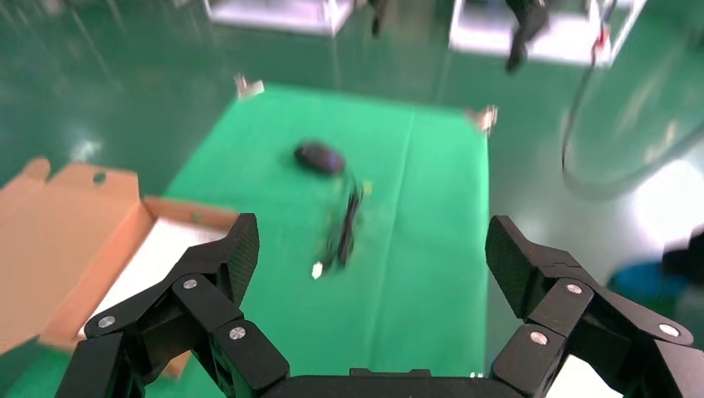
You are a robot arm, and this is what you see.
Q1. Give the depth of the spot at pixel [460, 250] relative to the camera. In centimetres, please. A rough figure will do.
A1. Approx. 53 centimetres

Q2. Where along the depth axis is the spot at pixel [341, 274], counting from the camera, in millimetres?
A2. Approx. 516 millimetres

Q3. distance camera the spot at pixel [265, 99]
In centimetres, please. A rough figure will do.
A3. Approx. 74 centimetres

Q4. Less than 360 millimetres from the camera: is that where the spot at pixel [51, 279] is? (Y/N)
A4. N

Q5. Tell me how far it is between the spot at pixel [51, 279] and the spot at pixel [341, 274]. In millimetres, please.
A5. Approx. 404 millimetres

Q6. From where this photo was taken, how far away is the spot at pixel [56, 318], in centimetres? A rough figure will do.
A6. Approx. 47 centimetres

